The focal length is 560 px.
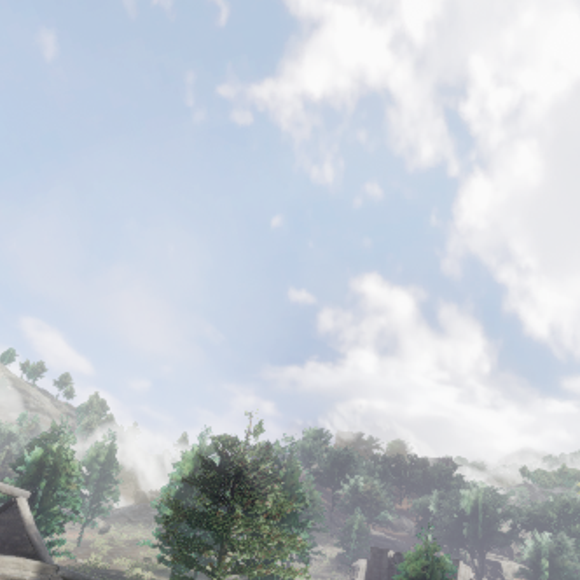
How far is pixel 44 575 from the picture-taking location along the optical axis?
67.3 feet

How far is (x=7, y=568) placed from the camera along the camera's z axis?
64.3 ft

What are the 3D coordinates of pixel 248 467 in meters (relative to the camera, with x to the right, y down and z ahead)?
(-1.70, 7.62, 22.63)

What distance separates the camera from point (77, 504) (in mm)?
32980

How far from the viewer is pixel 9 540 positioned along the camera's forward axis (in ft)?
77.0

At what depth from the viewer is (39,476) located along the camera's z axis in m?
33.4

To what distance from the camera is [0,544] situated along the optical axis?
23.7m

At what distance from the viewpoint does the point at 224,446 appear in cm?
2491

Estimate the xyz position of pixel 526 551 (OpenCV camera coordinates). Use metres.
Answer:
(24.81, 27.75, 54.89)

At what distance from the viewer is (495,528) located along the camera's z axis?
6796cm

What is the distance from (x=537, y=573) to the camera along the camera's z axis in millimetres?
54444
